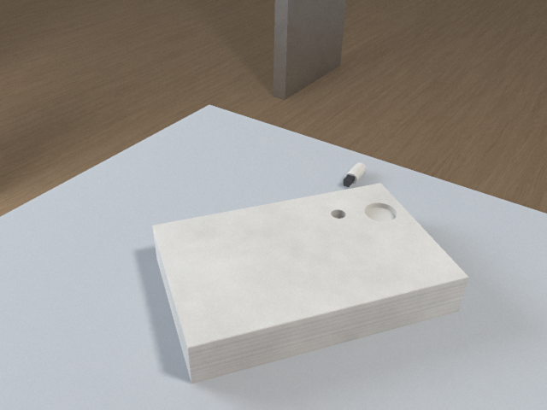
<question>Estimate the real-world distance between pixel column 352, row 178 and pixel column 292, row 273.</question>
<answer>approx. 188 millimeters</answer>
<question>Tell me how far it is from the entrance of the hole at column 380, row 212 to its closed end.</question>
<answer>approx. 5 millimeters</answer>
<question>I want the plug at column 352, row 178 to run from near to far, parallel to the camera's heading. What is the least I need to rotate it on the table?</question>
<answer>approx. 29 degrees</answer>
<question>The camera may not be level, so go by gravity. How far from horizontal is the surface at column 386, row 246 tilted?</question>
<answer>approx. 0 degrees</answer>
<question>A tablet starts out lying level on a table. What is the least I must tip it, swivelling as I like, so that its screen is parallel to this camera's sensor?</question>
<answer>approx. 55 degrees</answer>
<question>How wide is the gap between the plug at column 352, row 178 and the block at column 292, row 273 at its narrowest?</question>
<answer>approx. 47 millimeters</answer>
